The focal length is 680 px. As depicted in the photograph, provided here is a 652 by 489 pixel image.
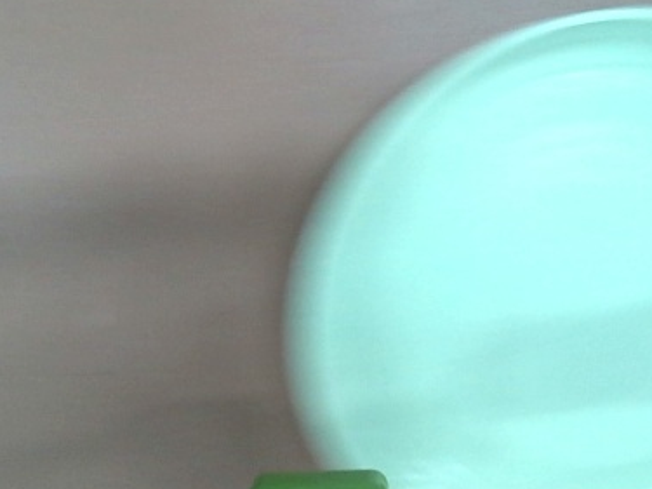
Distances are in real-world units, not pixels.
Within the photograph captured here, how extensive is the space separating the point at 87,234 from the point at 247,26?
0.293ft

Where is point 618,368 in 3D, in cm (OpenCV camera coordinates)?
(10.5, 4.4, 23.4)

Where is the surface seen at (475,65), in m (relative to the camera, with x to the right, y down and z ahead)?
(0.044, -0.052, 0.199)

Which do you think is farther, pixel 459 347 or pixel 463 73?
pixel 459 347

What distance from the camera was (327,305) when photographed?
21.9cm

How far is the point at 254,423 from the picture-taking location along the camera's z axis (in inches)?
9.80

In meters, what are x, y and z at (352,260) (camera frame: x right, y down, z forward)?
(0.009, 0.005, 0.222)

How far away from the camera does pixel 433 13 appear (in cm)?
21.8

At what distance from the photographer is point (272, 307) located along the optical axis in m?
0.240

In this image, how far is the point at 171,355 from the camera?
0.806ft

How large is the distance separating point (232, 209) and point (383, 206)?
0.172 ft

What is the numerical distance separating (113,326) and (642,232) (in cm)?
18.8

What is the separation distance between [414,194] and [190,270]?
0.083 m

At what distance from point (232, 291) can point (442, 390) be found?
8.3 centimetres

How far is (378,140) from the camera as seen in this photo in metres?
0.207

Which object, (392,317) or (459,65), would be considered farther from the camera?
(392,317)

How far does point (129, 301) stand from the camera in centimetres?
24.3

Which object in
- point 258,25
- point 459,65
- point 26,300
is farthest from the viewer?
point 26,300

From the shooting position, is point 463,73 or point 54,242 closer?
point 463,73

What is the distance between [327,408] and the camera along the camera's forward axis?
8.77 inches

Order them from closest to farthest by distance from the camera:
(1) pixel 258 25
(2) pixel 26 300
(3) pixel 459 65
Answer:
(3) pixel 459 65, (1) pixel 258 25, (2) pixel 26 300

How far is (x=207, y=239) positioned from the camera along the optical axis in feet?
0.776
